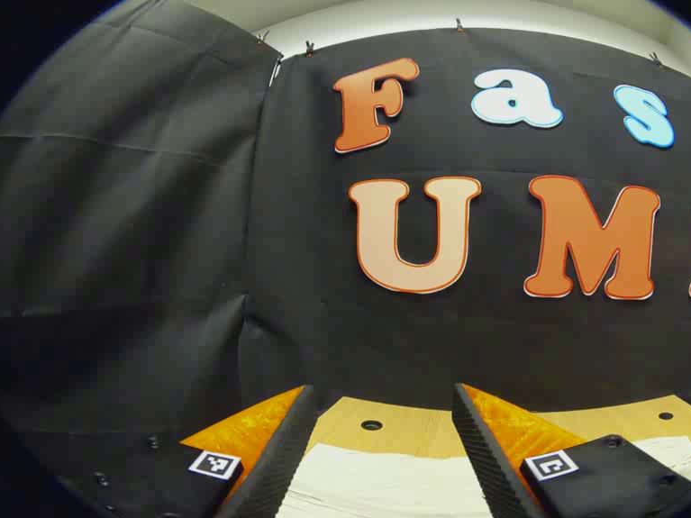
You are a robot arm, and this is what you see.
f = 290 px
**In this picture, how far from the camera is point (199, 388)? In cm, please. Just the number.**
63.4

**Give me the depth of point (473, 231). In cm, please. Just the number.**
68.9

**Say the depth of point (310, 376). In cm, please. Just the number.**
81.3

**camera to point (491, 349) distance pls
In cm, please. Just the number.**
66.6

**Does point (513, 384) fall at a range of less than 100 centimetres from the camera?**
Yes

